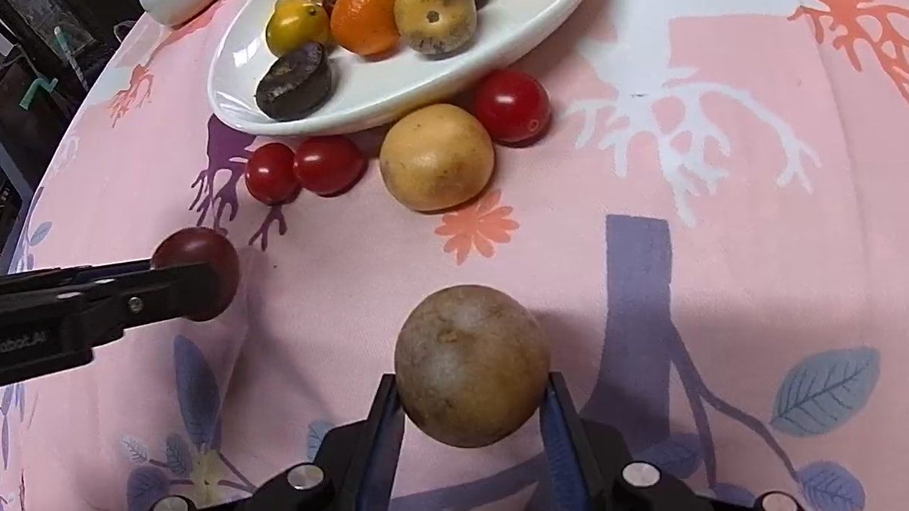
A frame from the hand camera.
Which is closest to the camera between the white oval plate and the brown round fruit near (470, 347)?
the brown round fruit

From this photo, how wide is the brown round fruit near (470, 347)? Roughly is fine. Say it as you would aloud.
thirty-eight millimetres

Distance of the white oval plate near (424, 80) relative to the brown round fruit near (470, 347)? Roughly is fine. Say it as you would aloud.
one hundred fourteen millimetres

